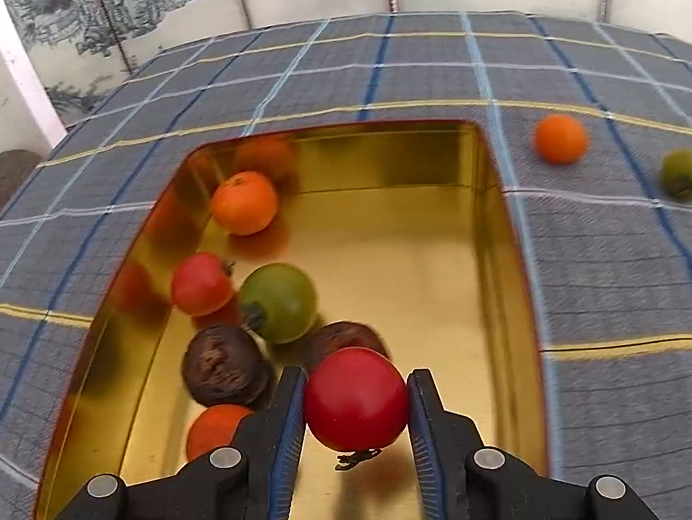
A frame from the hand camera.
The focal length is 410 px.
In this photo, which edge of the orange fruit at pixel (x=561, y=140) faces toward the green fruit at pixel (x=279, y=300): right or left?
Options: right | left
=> left
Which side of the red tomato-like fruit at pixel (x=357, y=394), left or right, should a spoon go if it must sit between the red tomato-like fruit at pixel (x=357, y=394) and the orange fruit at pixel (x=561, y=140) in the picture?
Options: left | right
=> right
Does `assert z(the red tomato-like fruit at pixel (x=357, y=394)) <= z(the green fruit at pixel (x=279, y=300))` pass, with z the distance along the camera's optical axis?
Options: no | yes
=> yes
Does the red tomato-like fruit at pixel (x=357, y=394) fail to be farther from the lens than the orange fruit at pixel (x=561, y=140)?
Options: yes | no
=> yes
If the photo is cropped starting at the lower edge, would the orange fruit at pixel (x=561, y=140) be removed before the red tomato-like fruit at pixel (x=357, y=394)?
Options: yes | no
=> no
